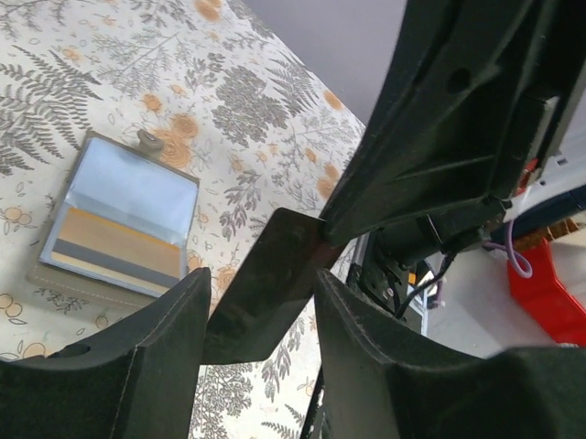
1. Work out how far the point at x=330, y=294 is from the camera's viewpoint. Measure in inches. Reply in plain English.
Depth: 4.5 in.
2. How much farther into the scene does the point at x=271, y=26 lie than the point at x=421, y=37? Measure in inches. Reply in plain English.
Estimated 20.1 in.
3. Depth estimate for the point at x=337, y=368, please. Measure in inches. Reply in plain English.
Estimated at 3.9 in.
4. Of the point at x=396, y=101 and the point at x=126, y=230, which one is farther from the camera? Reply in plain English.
My answer is the point at x=126, y=230.
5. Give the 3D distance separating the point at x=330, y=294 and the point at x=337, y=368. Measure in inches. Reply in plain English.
0.8 in or so.
